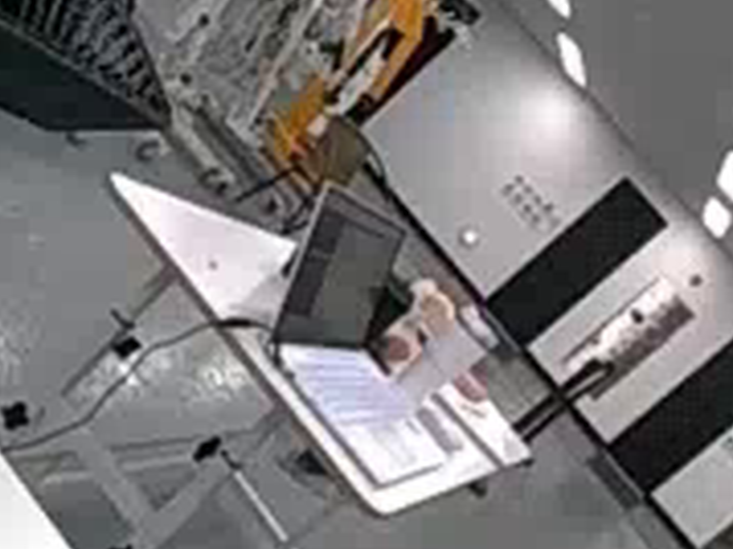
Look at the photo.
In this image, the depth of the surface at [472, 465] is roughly 1.63 metres.
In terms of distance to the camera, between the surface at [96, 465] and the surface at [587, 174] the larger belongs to the surface at [587, 174].
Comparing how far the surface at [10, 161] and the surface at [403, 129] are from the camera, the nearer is the surface at [10, 161].
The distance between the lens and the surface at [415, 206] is 8.60 metres.
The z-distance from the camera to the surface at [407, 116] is 8.57 metres.
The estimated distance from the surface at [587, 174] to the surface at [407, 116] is 1.79 metres.
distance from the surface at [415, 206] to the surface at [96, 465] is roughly 7.36 metres
